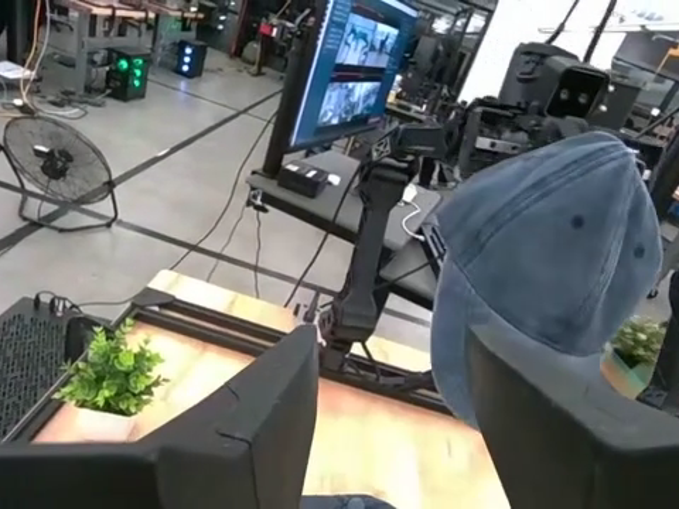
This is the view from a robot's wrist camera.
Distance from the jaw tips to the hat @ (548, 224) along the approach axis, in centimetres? Approx. 21.0 cm.
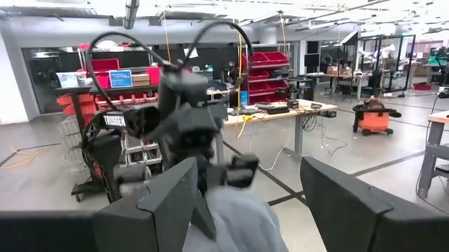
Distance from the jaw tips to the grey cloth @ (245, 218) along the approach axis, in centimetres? Approx. 9.2 cm.
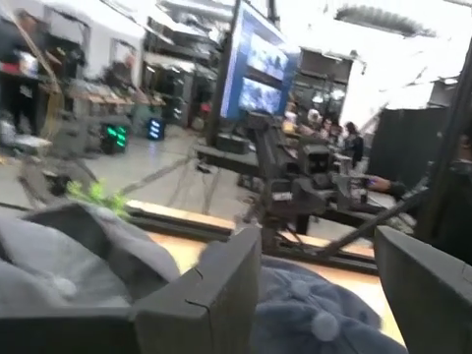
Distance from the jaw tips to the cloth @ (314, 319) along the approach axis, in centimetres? Approx. 5.4 cm.
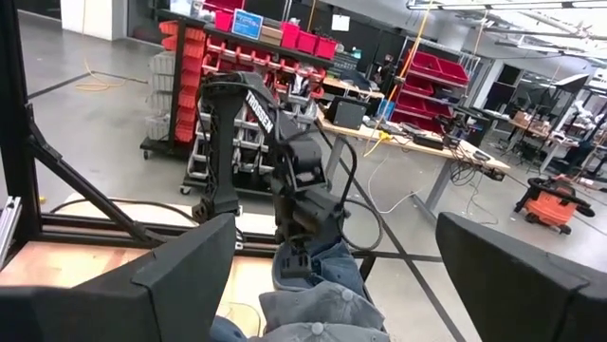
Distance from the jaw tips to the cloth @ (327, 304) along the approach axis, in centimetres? Approx. 24.4 cm.
